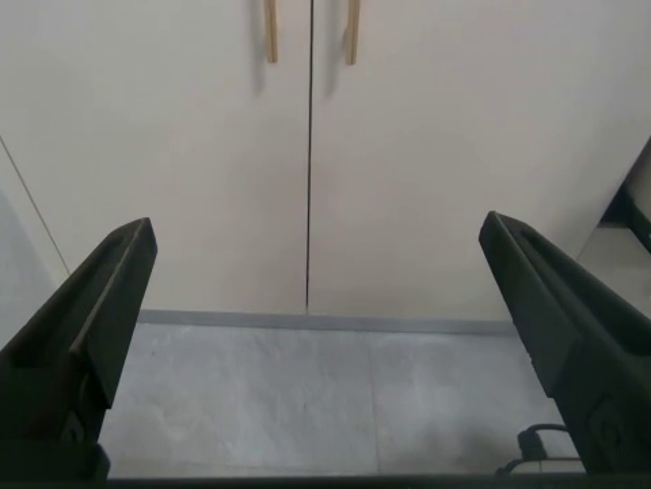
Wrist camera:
**Question:** The cabinet doors located at <194, 136> — depth? Round it.
**Answer:** 20 inches.

**Question:** Given 10 inches, is pixel <323, 234> nearer the camera than that?
**Answer:** No.

**Question:** please estimate depth for pixel <315, 234>
Round it.
**Answer:** 25 inches.

**Question:** Estimate how far the cabinet doors located at <194, 136> lies from pixel <220, 207> in the physical scene. Round it.
**Answer:** 4 inches.

**Question:** How far do you reckon pixel <323, 234> is from pixel <605, 167>? Round it.
**Answer:** 14 inches.

**Question:** For the log: distance between pixel <513, 382> and pixel <497, 313>? Round it.
**Answer:** 6 inches.

**Question:** What's the distance to pixel <513, 382> from the camera position? Round it.
**Answer:** 32 inches.

